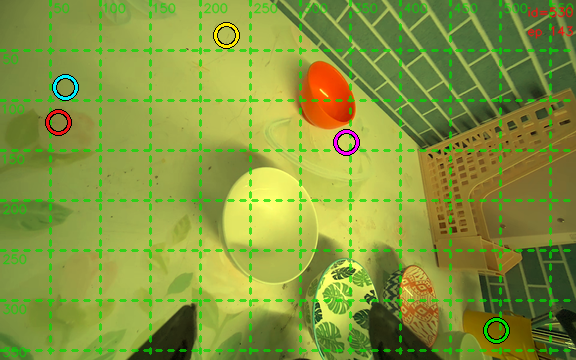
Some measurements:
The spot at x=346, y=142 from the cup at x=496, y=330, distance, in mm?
546
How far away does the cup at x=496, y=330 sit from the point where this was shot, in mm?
472
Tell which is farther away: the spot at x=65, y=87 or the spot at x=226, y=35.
spot at x=226, y=35
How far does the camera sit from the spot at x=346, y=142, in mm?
434
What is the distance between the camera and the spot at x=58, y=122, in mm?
192
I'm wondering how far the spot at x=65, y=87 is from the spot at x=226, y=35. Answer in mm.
225
